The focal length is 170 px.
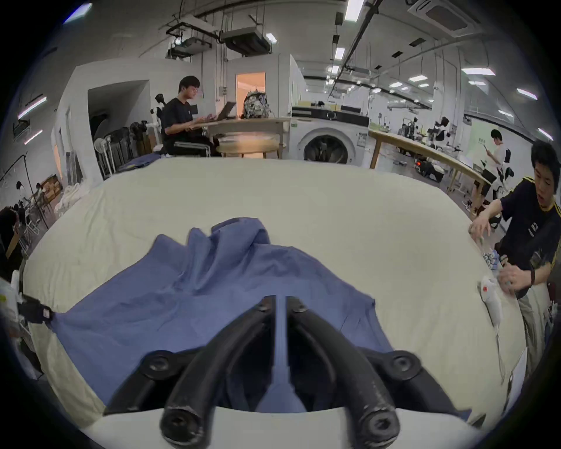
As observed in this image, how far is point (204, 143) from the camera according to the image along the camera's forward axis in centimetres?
142.8

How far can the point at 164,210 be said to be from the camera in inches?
15.56

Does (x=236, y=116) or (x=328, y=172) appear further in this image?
(x=236, y=116)

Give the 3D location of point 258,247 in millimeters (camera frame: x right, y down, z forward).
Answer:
(-38, 39, 280)

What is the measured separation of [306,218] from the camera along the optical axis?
0.380m

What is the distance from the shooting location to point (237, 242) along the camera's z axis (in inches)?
10.60

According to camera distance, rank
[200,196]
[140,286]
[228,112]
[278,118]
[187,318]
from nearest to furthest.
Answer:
[187,318]
[140,286]
[200,196]
[278,118]
[228,112]

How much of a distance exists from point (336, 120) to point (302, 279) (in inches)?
45.88

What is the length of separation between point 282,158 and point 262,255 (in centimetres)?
137.1

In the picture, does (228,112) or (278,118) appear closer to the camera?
(278,118)

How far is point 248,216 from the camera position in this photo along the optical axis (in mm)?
381

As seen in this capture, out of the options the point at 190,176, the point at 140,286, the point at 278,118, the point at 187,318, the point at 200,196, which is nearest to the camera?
the point at 187,318

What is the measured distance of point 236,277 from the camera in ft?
0.803

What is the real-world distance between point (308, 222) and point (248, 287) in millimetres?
200

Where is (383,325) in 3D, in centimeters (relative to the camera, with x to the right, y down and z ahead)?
(15.0, 14.7, 18.2)

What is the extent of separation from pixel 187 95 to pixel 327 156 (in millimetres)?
1478

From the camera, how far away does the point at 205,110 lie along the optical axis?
14.602 feet

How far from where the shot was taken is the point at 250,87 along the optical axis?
462.7 centimetres

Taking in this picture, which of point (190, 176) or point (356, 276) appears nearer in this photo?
point (356, 276)

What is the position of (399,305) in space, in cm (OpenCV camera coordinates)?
(19.2, 13.0, 20.4)

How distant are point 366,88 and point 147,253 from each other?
7446 mm

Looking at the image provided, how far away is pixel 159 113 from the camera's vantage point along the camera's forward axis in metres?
2.327

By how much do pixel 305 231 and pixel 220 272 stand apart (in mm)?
188
